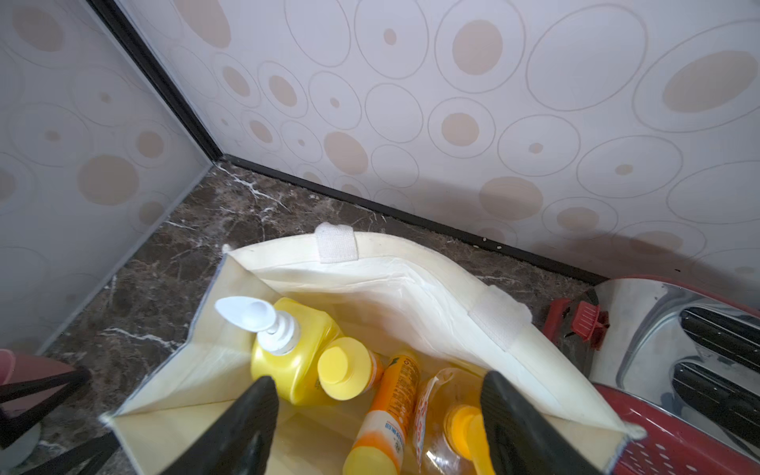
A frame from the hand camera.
TCP approach distance the small bottle located at [349, 368]: 10 centimeters
required lateral move for the small bottle located at [349, 368]: left
